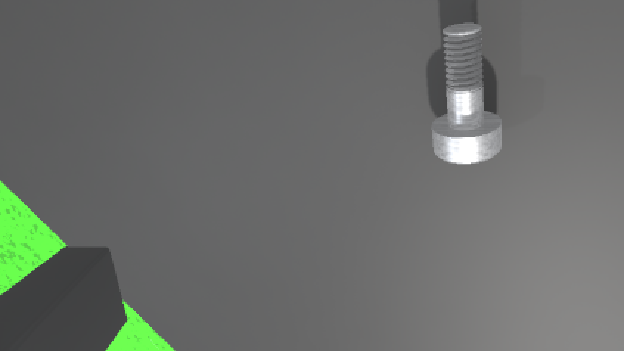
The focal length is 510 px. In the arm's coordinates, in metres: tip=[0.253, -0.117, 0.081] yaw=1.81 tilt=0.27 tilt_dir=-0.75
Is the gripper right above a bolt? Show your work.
Bolt: pixel (465, 102)
Spot straight below the gripper: (447, 99)
Gap right in the picture: about 0.007 m
Gap up in the picture: about 0.001 m
Picture right, in the arm's axes = (cos(yaw), sin(yaw)) = (cos(1.81), sin(1.81)) = (-0.237, 0.972)
Picture up, in the arm's axes = (-sin(yaw), cos(yaw)) = (-0.972, -0.237)
Move = gap right * picture right + gap up * picture up = 0.007 * (-0.237, 0.972) + 0.001 * (-0.972, -0.237) = (-0.003, 0.007) m
Target = tip + move = (0.253, -0.117) + (-0.003, 0.007) = (0.250, -0.110) m
Length of the move = sqrt((-0.003)^2 + 0.007^2) = 0.008 m
Lined up (within 0.02 m)? 0.008 < 0.02, so yes
